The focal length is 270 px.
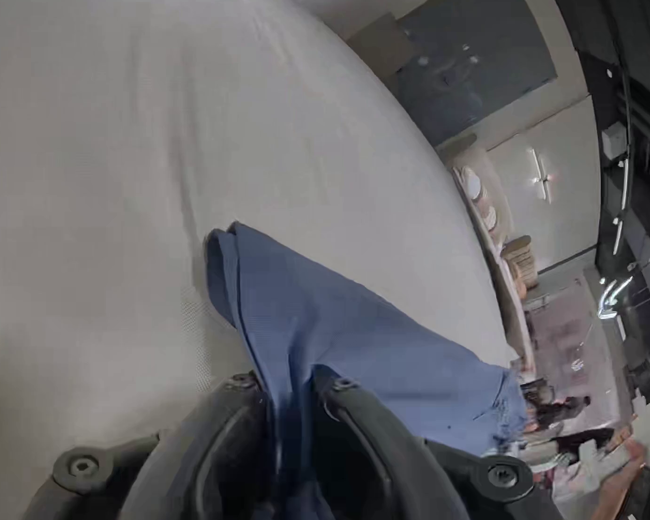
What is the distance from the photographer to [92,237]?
8.5cm

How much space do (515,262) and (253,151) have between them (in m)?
5.401

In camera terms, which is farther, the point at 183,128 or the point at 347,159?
the point at 347,159

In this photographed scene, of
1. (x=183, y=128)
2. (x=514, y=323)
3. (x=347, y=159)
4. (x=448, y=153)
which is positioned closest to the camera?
(x=183, y=128)

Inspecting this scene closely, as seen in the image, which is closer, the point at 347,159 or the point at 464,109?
the point at 347,159

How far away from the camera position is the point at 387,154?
46.4 centimetres

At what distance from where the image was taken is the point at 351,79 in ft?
1.842

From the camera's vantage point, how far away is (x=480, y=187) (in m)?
2.668

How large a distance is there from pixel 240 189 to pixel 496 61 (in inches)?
127.90

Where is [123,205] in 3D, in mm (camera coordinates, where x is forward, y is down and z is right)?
(101, -26, -95)

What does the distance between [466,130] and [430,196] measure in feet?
9.214

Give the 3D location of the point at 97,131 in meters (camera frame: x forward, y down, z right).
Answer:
(0.097, -0.070, -0.121)

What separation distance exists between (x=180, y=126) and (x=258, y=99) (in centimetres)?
10.5

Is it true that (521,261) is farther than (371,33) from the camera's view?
Yes

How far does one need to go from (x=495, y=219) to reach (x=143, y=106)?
3733mm

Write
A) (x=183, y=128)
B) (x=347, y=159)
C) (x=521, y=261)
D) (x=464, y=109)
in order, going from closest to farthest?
1. (x=183, y=128)
2. (x=347, y=159)
3. (x=464, y=109)
4. (x=521, y=261)

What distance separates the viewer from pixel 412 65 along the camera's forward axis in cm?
212.5

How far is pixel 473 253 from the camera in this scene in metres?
0.868

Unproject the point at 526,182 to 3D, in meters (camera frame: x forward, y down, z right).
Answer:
(3.000, -1.078, 2.892)

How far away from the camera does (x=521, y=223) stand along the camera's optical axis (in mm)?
3620

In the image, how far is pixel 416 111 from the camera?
254.6 cm

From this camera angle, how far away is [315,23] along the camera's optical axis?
0.707m

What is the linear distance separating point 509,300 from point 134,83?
2.394 metres
